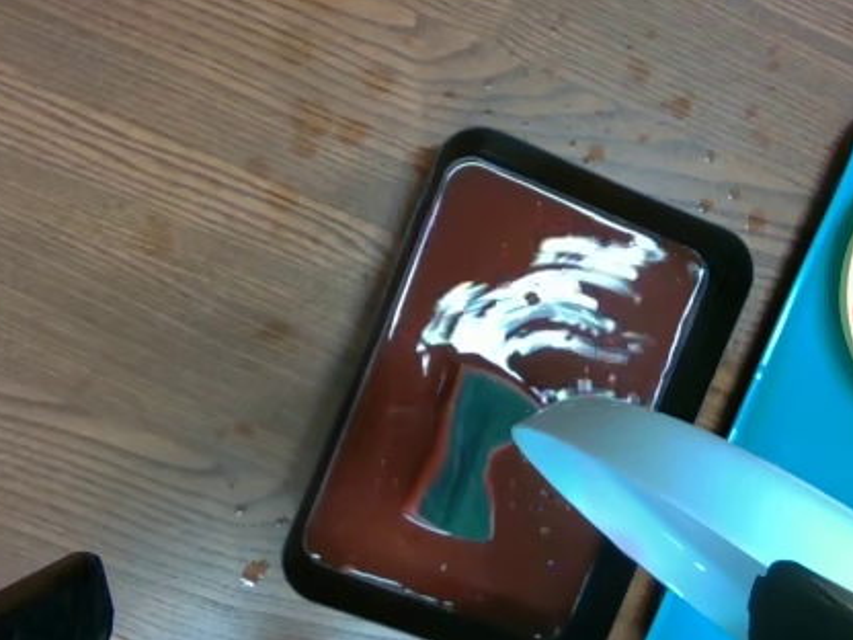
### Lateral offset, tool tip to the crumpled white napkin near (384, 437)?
Can't see any crumpled white napkin

